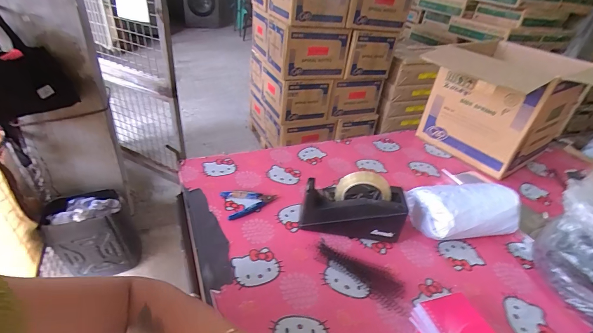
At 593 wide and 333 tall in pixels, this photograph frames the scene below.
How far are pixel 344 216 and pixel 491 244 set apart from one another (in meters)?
0.333

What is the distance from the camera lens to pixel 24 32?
3.461 ft

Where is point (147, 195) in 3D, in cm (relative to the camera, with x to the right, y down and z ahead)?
(-94.5, 18.7, 196.0)

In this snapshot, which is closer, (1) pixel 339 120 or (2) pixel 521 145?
(2) pixel 521 145

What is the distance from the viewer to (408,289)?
1.775ft

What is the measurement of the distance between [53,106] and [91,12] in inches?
32.16

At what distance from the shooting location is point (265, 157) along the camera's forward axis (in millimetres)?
850

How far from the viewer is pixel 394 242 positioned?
2.065 ft

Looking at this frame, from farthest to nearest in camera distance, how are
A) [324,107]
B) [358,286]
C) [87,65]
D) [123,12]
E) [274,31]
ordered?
1. [324,107]
2. [274,31]
3. [123,12]
4. [87,65]
5. [358,286]

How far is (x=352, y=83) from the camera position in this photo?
7.286 feet

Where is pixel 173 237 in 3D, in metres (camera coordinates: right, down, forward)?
(-0.698, 0.401, 1.754)

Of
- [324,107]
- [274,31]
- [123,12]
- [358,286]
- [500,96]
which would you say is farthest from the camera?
[324,107]

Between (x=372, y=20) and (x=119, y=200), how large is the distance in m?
1.839

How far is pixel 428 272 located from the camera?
1.907 ft

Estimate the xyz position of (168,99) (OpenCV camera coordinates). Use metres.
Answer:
(-0.696, -0.366, 1.688)

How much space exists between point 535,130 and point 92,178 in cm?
184.5

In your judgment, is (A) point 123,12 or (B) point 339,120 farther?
(B) point 339,120

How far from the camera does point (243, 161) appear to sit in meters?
0.826

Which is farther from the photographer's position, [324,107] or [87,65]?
[324,107]

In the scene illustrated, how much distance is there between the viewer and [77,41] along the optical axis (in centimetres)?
110.8

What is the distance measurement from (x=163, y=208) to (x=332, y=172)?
1.452 m

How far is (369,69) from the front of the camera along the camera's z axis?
85.06 inches

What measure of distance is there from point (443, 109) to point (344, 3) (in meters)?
1.230
